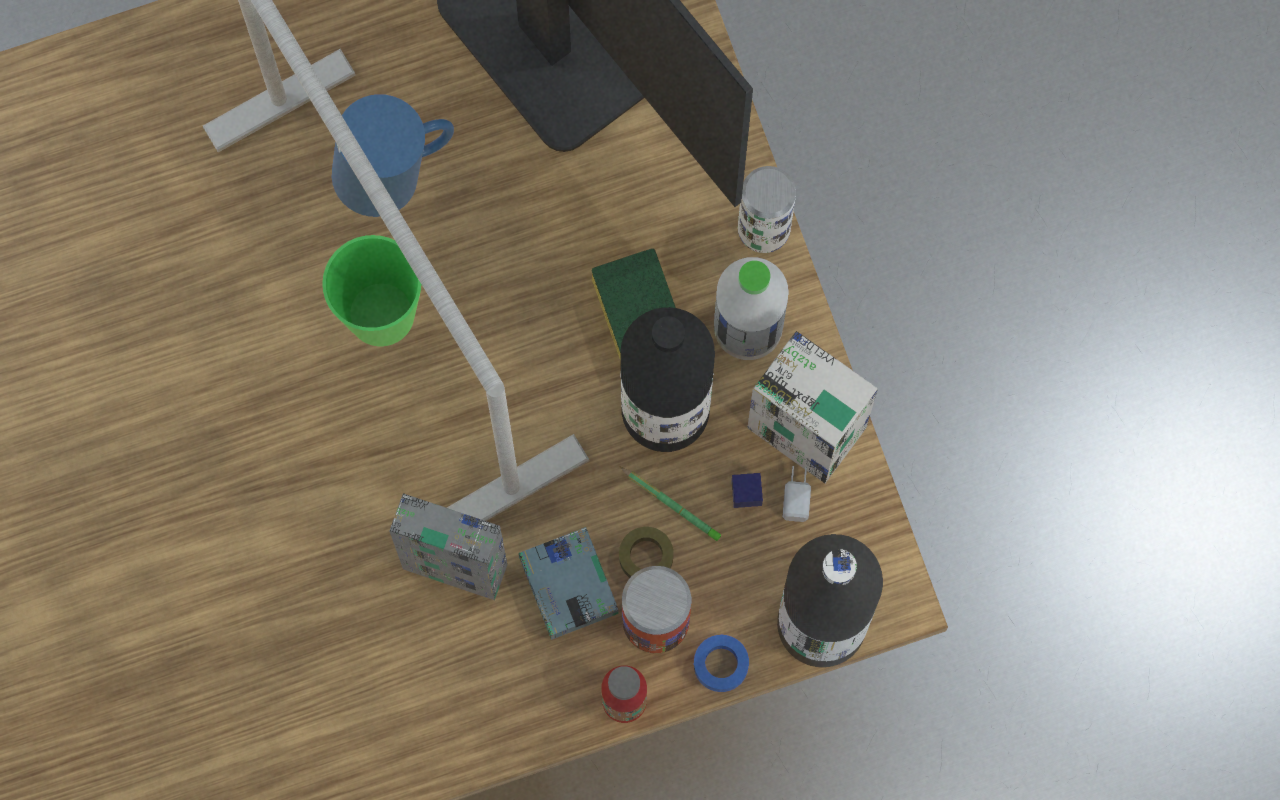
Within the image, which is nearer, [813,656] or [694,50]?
[694,50]

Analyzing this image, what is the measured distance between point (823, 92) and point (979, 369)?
40.1 cm

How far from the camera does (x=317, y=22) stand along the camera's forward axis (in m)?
3.610

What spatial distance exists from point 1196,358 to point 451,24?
118.5 centimetres

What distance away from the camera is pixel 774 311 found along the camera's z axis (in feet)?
11.131

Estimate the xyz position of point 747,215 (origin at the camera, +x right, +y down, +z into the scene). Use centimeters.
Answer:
(10.5, -18.0, 345.1)

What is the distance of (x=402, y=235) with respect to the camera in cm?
309.7

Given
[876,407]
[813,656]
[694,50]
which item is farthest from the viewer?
[876,407]

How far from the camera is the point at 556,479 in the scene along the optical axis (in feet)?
11.475

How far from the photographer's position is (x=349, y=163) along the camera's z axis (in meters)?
3.119

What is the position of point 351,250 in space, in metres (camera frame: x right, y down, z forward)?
(-0.261, -0.135, 3.203)

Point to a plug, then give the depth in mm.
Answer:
[796, 500], 3470 mm

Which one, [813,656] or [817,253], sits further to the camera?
[817,253]

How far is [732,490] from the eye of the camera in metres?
3.495

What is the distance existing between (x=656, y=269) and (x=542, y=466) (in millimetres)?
226

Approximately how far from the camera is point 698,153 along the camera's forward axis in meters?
3.398

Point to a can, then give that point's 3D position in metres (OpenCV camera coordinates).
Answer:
(766, 209), at (0.122, -0.184, 3.426)

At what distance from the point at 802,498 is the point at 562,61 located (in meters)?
0.514

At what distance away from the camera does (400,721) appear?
11.313 feet
